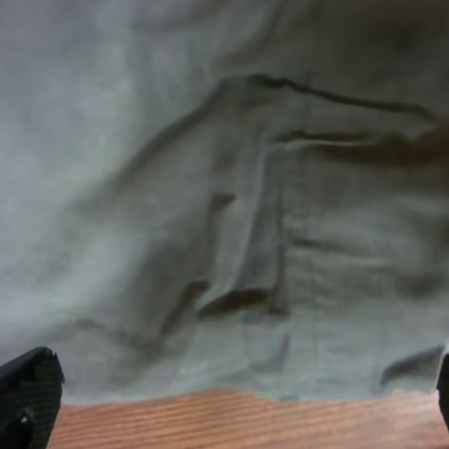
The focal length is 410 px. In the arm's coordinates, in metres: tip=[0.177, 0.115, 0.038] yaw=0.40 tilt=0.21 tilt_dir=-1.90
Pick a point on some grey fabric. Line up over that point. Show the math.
Grey fabric: pixel (166, 180)
Going straight down, the gripper lands at: (270, 246)
Offset right in the picture ≈ -0.034 m
Offset up in the picture ≈ 0.023 m
Picture right, in the arm's axes = (cos(yaw), sin(yaw)) = (cos(0.40), sin(0.40)) = (0.921, 0.389)
Picture up, in the arm's axes = (-sin(yaw), cos(yaw)) = (-0.389, 0.921)
Move = offset right · picture right + offset up · picture up = -0.034 · (0.921, 0.389) + 0.023 · (-0.389, 0.921) = (-0.040, 0.008) m
New position = tip + move = (0.177, 0.115) + (-0.040, 0.008) = (0.137, 0.123) m
Length of the move = √((-0.040)² + 0.008²) = 0.041 m
Lined up to begin with (within 0.02 m)? 0.041 ≥ 0.02, so no
